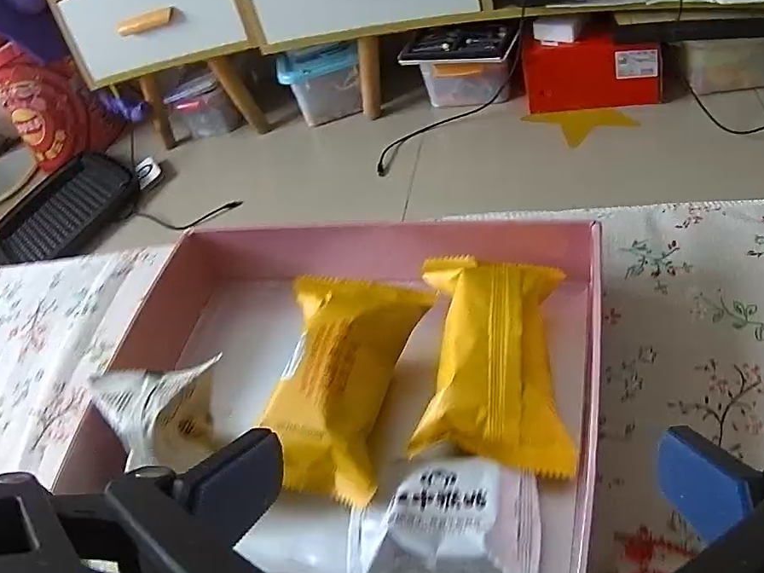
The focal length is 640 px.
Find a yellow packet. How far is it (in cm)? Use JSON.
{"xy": [326, 402], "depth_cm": 26.1}
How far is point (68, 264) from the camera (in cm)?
44.4
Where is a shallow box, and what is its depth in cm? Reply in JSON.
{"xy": [221, 294], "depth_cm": 37.8}
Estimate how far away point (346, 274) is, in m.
0.363
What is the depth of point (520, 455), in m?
0.259
